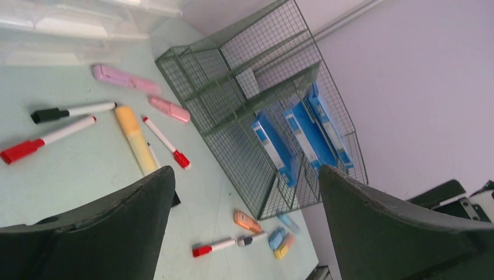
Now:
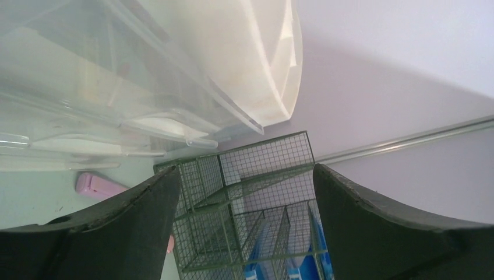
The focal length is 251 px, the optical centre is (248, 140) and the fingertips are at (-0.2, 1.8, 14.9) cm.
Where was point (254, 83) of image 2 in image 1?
out of view
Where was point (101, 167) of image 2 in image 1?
[108, 61]
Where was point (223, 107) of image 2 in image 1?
out of view
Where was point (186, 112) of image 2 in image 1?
out of view
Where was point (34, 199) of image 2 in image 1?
[67, 83]
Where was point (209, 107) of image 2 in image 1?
out of view
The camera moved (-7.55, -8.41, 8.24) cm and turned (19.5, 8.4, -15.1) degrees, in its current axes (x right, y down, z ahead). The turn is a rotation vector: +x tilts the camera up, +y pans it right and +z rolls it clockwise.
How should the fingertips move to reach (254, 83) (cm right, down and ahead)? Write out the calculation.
Match in image 1: out of view, so can't triangulate
Estimated depth ~ 14.9 cm
Right of the camera = (x - centre x) * depth / focal length = (254 - 248) * 14.9 / 251 = 0.4 cm
Down from the camera = (y - centre y) * depth / focal length = (83 - 140) * 14.9 / 251 = -3.4 cm
From the fingertips = (right, down, depth) - fingertips = (0.4, -3.4, 14.9) - (-0.2, 1.8, 14.9) = (0.6, -5.2, 0.0) cm
Between the fingers? no
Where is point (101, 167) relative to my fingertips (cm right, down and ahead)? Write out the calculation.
Match in image 1: (108, 61)
Lens distortion: small
Corrected for the turn = (108, 61) rotated by (-19.5, -8.4, 15.1) degrees = (84, 106)
Disparity in y = 106 - 167 = -61 px
Pixels from centre = 106 - 140 = -34 px
Depth = (focal length * move down - pixels from centre * move ahead) / disparity = (251 * (-8.41) - (-34) * 8.24) / (-61) = (-2110.91 - (-280.16)) / (-61) = -1830.75 / (-61) = 30.0 cm
Right of the camera = (x - centre x) * depth / focal length = (101 - 248) * 30.0 / 251 = -17.6 cm
Down from the camera = (y - centre y) * depth / focal length = (167 - 140) * 30.0 / 251 = 3.2 cm
From the fingertips = (right, down, depth) - fingertips = (-17.6, 3.2, 30.0) - (-0.2, 1.8, 14.9) = (-17.4, 1.4, 15.1) cm
Between the fingers? no
